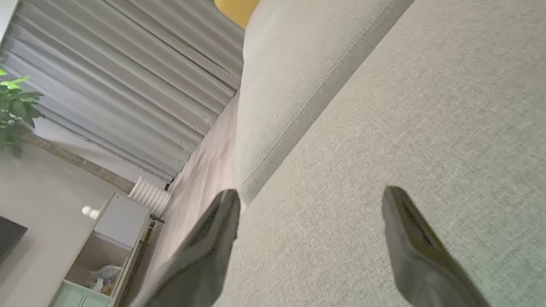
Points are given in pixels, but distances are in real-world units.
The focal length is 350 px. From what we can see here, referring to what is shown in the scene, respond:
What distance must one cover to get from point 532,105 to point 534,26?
0.061m

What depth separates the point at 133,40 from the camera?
362.2cm

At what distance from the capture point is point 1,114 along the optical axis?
10.004ft

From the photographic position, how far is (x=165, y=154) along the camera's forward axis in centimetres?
413.1

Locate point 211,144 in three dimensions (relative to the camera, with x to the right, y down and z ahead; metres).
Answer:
(-0.554, -0.075, 3.308)

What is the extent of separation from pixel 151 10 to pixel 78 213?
1.970 m

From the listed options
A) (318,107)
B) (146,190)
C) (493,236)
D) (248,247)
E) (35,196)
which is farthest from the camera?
(146,190)

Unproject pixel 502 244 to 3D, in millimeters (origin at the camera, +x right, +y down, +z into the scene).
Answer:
(101, 40, 145)

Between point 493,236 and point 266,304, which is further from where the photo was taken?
point 266,304

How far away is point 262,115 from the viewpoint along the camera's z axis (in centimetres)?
73.6

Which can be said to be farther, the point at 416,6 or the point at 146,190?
the point at 146,190

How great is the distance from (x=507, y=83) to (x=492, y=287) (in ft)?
0.378

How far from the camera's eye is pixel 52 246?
111.54 inches

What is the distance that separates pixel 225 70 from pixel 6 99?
6.131ft

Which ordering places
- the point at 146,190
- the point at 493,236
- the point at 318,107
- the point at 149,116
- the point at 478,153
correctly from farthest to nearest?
1. the point at 149,116
2. the point at 146,190
3. the point at 318,107
4. the point at 478,153
5. the point at 493,236

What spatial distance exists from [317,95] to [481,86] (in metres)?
0.417

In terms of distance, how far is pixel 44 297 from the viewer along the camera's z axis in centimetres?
249.7

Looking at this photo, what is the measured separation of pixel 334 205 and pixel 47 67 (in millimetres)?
4224

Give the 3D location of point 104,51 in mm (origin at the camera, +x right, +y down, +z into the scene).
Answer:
(-1637, -993, 3660)

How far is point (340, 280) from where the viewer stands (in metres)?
0.213

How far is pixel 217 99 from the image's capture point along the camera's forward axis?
12.714ft

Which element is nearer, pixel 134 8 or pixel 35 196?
pixel 35 196

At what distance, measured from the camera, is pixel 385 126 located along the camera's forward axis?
0.265 m
